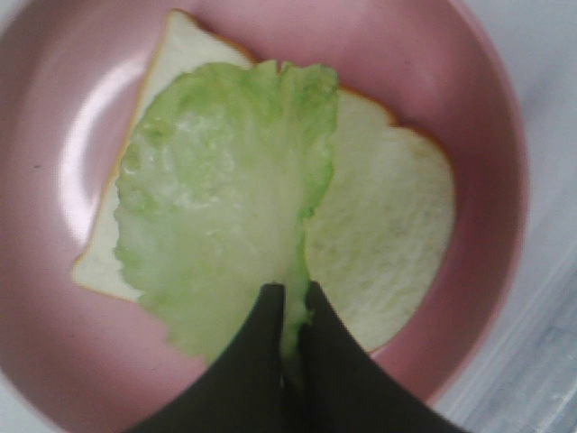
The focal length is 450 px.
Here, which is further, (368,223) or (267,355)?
(368,223)

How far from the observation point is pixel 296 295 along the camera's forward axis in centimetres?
10.8

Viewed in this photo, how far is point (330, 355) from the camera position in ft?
0.273

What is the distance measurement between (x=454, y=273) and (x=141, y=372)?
0.450ft

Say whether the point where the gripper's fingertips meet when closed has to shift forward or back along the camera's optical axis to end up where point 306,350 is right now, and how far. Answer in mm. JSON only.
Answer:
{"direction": "back", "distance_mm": 31}

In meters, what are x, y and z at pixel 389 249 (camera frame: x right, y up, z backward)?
(0.037, -0.018, -0.166)

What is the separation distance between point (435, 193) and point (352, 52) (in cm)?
6.3

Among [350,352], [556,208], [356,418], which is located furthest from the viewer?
[556,208]

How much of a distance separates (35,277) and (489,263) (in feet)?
0.587

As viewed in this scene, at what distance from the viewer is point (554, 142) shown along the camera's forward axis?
18.6 cm

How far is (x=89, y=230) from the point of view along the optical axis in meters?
0.187

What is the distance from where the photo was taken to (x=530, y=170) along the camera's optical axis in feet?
0.615

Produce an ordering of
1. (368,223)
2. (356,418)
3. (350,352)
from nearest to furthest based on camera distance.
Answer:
1. (356,418)
2. (350,352)
3. (368,223)

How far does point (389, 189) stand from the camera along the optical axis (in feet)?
0.537

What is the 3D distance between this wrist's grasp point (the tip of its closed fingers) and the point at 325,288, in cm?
5.0

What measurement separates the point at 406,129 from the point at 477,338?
0.267ft

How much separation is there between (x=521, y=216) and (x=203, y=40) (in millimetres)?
128

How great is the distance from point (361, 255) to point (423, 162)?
41 mm

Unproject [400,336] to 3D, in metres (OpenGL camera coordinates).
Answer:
(0.046, -0.055, -0.185)

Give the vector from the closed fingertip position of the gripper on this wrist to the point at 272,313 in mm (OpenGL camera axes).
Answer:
(-4, 7, 22)

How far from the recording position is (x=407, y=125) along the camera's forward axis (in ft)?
0.583

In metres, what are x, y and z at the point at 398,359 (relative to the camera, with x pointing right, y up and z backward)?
(0.045, -0.065, -0.185)

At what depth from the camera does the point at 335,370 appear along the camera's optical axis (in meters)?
0.078

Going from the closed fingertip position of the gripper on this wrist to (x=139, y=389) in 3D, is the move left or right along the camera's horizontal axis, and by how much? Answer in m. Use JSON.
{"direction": "left", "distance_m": 0.064}

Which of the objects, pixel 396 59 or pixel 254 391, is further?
pixel 396 59

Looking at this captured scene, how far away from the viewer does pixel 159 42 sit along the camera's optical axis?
6.40 inches

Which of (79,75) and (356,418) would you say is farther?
(79,75)
